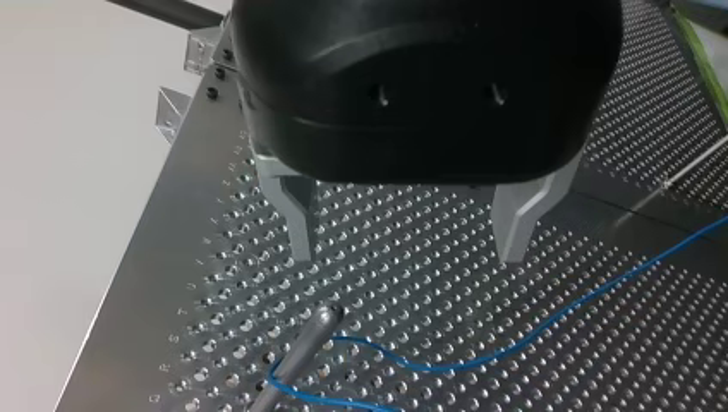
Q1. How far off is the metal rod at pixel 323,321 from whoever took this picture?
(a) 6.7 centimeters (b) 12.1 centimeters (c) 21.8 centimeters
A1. c

